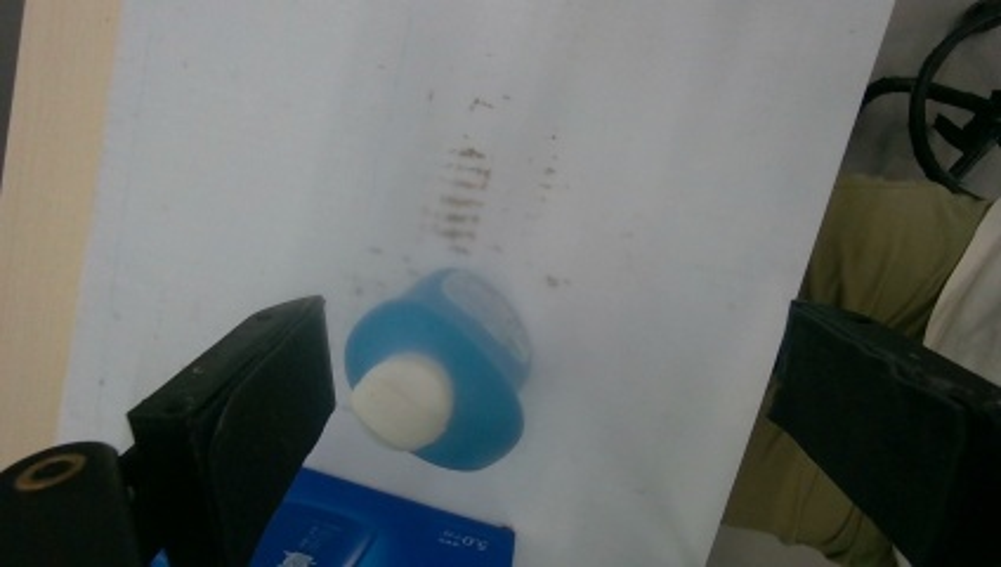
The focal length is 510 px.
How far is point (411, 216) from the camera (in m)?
0.36
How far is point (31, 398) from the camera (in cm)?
40.7
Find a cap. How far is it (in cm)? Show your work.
Pixel: (402, 402)
Edge pixels: (375, 364), (437, 435)
Span in the image = √((437 − 375)² + (435 − 364)²) = 94 px
Real span ≈ 3.2 cm
Depth = focal length × real span ÷ span in the image = 510 × 3.2 ÷ 94 = 17.4 cm
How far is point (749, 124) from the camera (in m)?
0.34
